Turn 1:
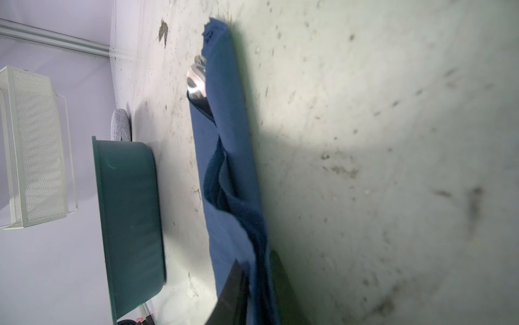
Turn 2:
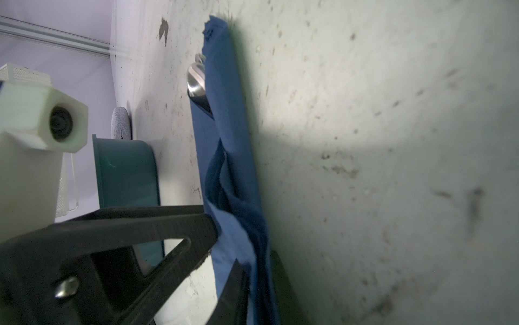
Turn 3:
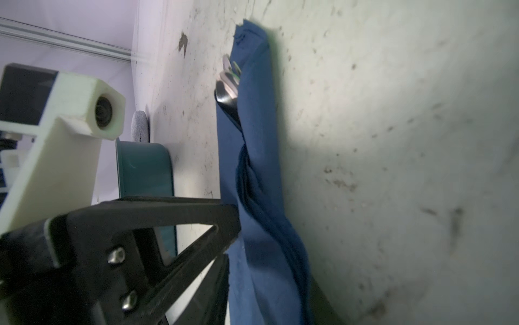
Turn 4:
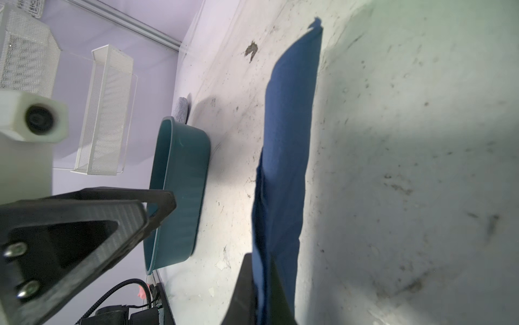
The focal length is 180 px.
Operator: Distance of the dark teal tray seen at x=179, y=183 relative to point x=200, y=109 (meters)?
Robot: 0.172 metres
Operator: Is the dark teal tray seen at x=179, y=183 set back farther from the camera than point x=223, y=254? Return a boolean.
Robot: True
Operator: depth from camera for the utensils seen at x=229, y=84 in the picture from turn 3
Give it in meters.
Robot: 0.104 metres
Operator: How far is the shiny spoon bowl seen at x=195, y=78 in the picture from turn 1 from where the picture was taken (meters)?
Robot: 0.114 metres
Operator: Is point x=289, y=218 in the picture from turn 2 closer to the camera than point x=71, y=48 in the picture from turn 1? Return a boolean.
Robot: True
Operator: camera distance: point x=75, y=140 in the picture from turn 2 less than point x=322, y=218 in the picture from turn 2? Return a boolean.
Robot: False
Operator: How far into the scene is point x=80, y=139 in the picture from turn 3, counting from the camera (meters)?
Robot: 0.107 metres
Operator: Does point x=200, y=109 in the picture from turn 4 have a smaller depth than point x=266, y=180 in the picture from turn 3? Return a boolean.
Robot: False
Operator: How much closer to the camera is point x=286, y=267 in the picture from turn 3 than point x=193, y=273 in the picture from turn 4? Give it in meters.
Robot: 0.225 metres
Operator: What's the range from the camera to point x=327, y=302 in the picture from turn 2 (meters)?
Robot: 0.075 metres
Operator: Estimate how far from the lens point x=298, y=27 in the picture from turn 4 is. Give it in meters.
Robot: 0.173 metres
